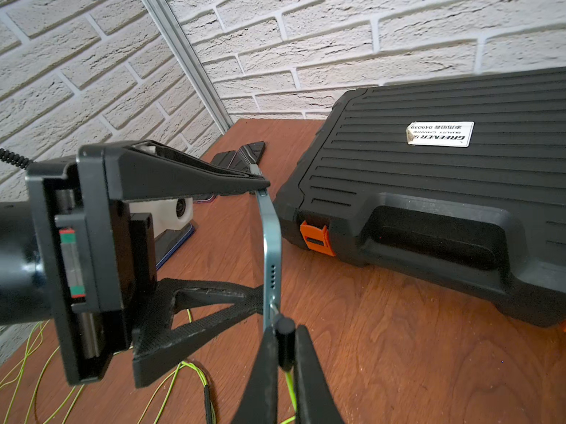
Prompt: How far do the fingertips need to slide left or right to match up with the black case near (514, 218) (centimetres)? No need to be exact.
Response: 17 cm right

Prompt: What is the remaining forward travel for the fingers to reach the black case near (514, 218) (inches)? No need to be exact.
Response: Approximately 4 in

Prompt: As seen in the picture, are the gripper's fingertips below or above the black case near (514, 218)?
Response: Below

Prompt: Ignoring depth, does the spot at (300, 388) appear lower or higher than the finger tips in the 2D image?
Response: Lower

